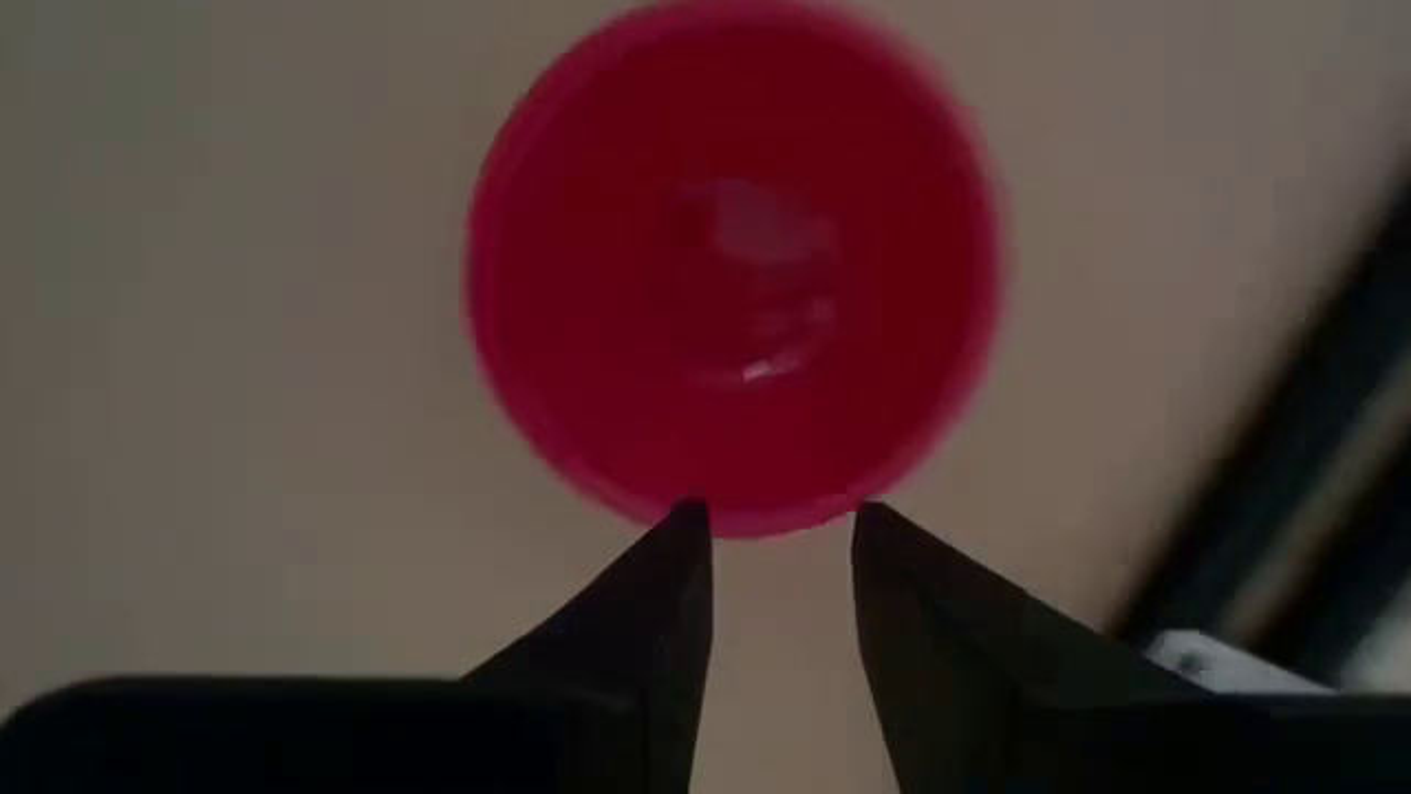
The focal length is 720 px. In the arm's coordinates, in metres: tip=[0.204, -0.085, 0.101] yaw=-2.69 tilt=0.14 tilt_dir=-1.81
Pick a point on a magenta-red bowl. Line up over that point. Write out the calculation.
Magenta-red bowl: pixel (735, 298)
Spot straight below the gripper: (721, 395)
Error right in the image ≈ 0.004 m
Error up in the image ≈ 0.025 m
Image right, in the arm's axes = (cos(yaw), sin(yaw)) = (cos(-2.69), sin(-2.69)) = (-0.900, -0.436)
Image up, in the arm's axes = (-sin(yaw), cos(yaw)) = (0.436, -0.900)
Move = error right × image right + error up × image up = 0.004 × (-0.900, -0.436) + 0.025 × (0.436, -0.900) = (0.007, -0.024) m
New position = tip + move = (0.204, -0.085) + (0.007, -0.024) = (0.211, -0.109) m
Distance to move = √(0.007² + (-0.024)²) = 0.025 m
Lined up before the move (within 0.02 m)? 0.025 ≥ 0.02, so no
